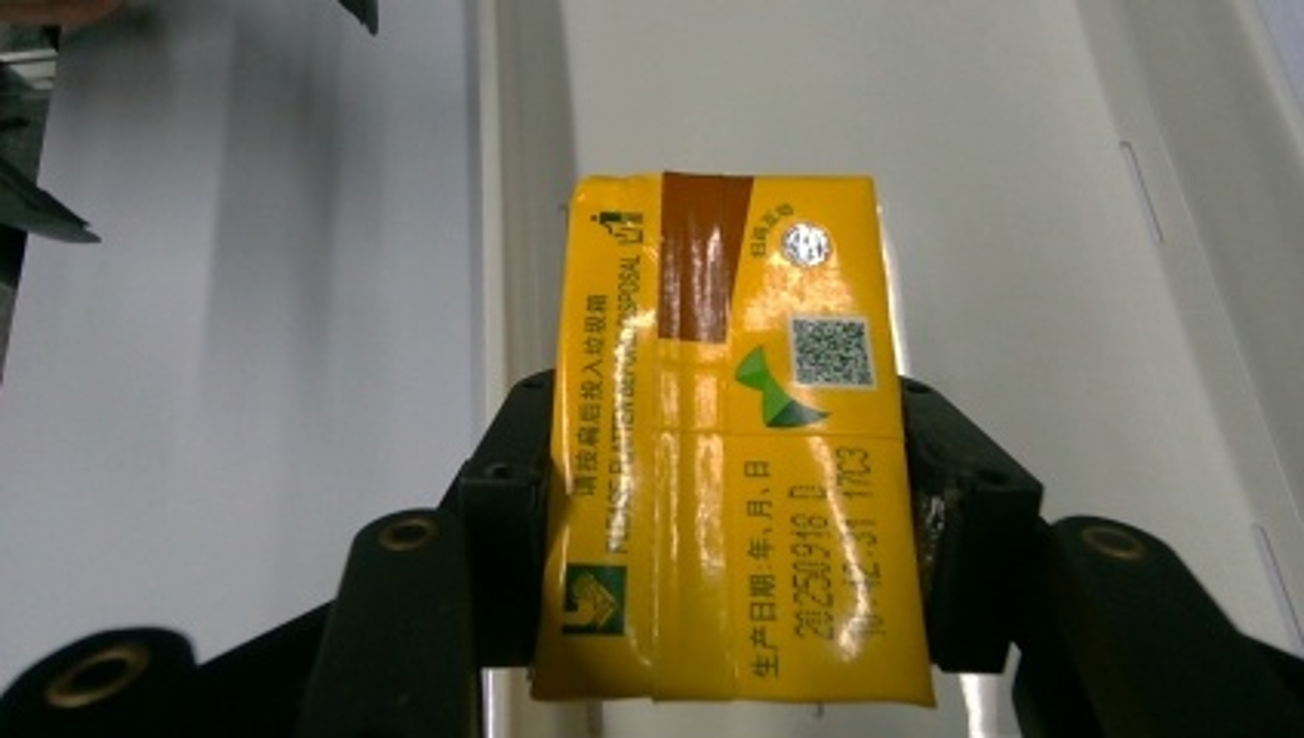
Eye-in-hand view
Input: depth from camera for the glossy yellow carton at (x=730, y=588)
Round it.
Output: 3in.
